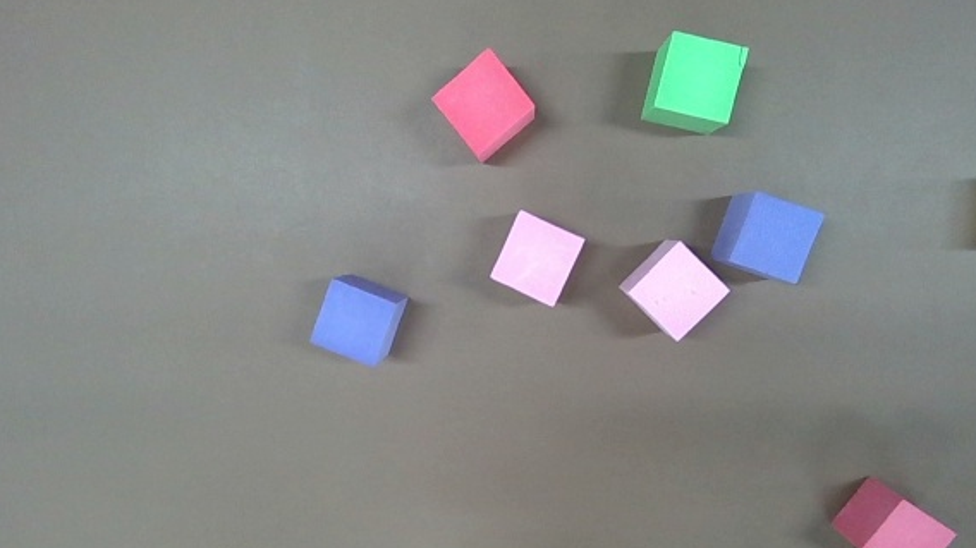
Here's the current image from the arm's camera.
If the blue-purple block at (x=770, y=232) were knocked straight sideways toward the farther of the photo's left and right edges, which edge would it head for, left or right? Left
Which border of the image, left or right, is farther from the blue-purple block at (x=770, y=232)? Left
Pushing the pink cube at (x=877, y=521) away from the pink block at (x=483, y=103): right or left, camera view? Right
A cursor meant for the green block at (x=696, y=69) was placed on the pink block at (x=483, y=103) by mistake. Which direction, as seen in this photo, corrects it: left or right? Right
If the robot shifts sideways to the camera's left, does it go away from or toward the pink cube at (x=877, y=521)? Away from
